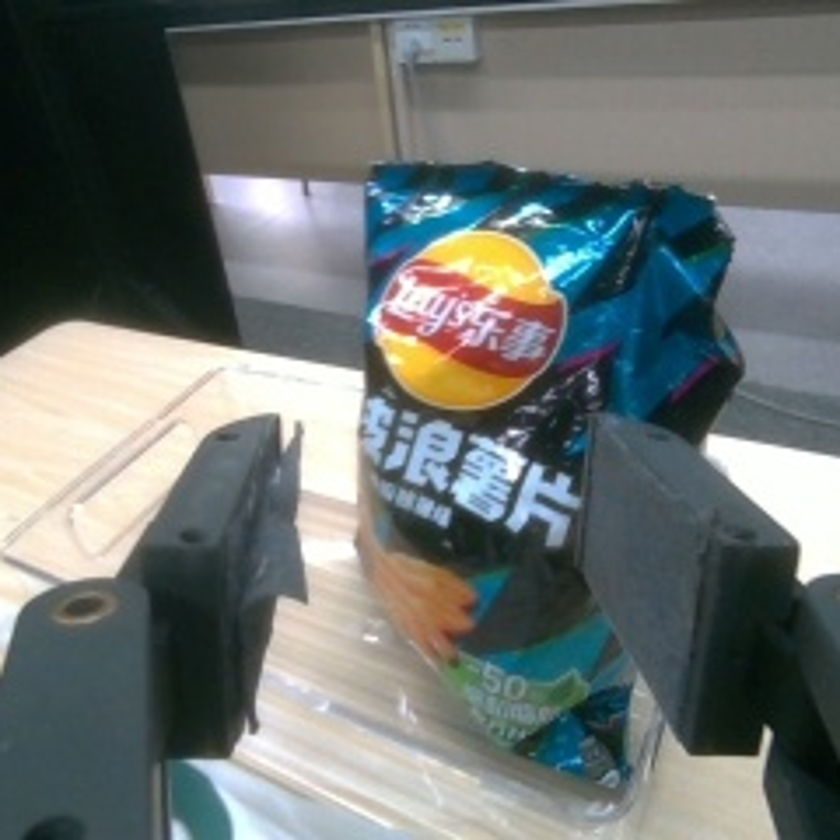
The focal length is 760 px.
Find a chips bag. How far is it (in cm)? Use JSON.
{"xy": [544, 274], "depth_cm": 22.4}
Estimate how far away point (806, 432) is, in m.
1.335
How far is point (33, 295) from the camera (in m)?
1.434
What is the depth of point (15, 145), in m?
1.342
